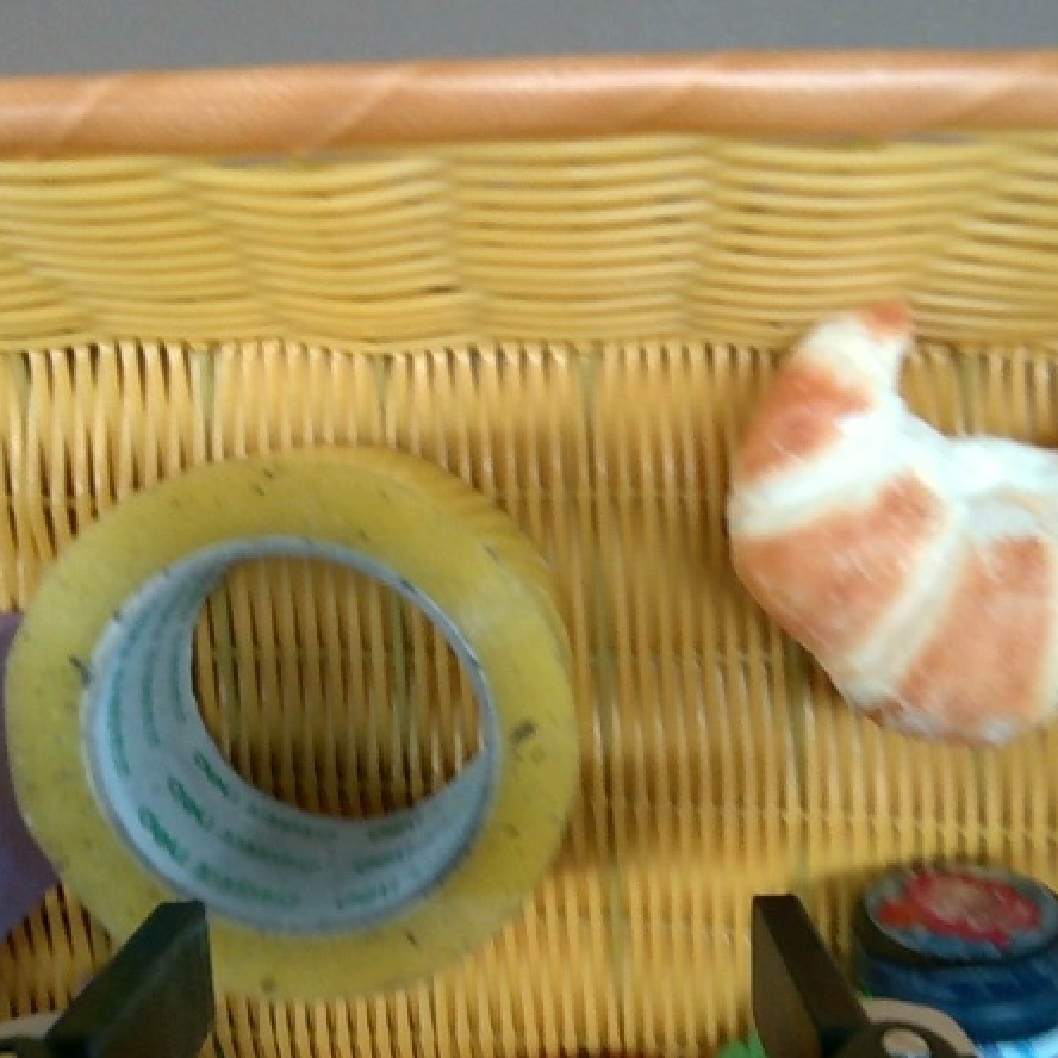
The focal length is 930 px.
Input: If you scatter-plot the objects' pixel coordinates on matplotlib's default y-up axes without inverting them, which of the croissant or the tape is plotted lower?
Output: The croissant.
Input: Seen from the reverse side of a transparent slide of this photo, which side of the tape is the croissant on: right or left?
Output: Left.
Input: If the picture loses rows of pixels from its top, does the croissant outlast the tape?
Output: No.
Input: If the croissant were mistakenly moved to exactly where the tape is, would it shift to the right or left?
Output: Left.
